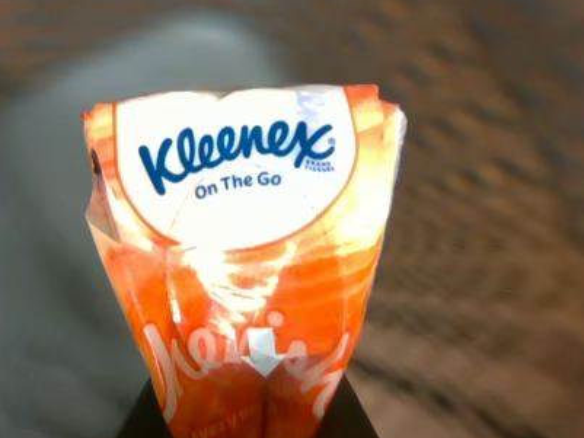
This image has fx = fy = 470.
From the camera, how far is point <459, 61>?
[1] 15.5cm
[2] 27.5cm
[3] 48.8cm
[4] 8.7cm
3
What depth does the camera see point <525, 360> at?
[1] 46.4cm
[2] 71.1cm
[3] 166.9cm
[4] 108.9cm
1
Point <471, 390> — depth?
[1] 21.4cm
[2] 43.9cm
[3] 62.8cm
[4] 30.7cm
2
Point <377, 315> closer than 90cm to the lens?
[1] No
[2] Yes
2
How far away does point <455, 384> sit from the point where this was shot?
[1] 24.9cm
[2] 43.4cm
2
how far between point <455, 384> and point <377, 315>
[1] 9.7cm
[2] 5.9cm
1
